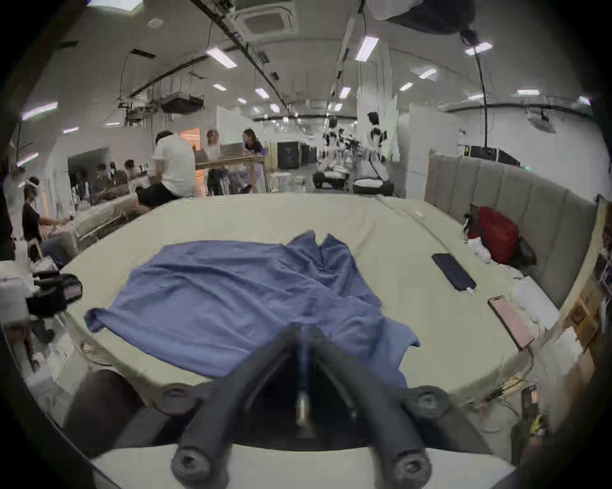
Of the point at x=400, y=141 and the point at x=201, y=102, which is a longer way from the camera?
The point at x=201, y=102.
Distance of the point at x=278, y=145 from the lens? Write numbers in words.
Seven hundred sixteen centimetres.
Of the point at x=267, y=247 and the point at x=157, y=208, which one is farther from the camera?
The point at x=157, y=208.
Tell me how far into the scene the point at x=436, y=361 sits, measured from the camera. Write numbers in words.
Twenty centimetres.
